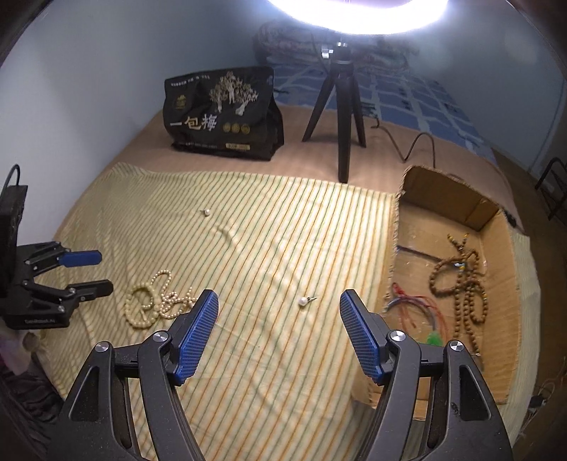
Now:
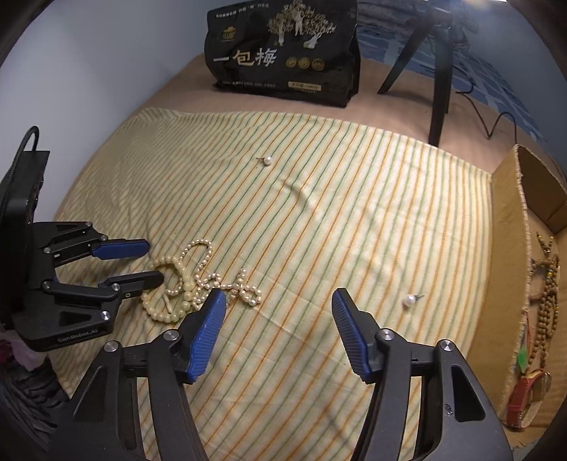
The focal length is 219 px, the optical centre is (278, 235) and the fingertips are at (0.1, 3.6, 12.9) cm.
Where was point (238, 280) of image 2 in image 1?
[187, 294]
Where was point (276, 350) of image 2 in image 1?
[214, 339]
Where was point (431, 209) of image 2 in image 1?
[326, 235]
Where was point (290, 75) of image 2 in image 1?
[226, 138]
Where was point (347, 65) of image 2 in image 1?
[266, 128]
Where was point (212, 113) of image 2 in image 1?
[169, 173]
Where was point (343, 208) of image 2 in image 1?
[256, 242]
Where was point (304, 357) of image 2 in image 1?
[231, 343]
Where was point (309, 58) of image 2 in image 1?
[239, 124]
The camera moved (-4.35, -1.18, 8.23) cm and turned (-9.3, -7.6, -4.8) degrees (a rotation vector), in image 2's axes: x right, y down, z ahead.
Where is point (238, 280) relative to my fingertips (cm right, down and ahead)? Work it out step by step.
Same point in image 1: (187, 294)
Lens distortion: too large to triangulate
Depth ≈ 15.6 cm
Right of the camera ≈ -3.0 cm
Down from the camera ≈ 3.3 cm
From the fingertips = (right, down, depth) − fingertips = (-3.0, 3.3, 15.6) − (0.1, 3.6, 12.9) = (-3.1, -0.3, 2.7) cm
Between the fingers? no
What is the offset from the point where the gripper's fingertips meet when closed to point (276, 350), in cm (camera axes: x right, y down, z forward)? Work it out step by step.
Same point in image 1: (214, 339)
Lens distortion: too large to triangulate
Depth ≈ 13.3 cm
Right of the camera ≈ -0.1 cm
Down from the camera ≈ 7.7 cm
From the fingertips = (right, down, depth) − fingertips = (-0.1, 7.7, 13.3) − (0.1, 3.6, 12.9) = (-0.2, 4.1, 0.4) cm
Between the fingers? no
